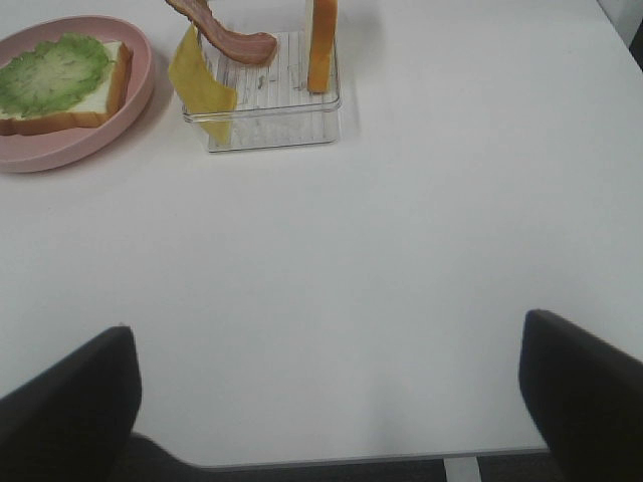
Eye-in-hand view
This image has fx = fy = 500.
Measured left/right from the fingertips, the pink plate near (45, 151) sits 24 centimetres left.
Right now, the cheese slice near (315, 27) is 37 centimetres from the gripper tips.
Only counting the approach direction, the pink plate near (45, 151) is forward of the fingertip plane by 36 centimetres.
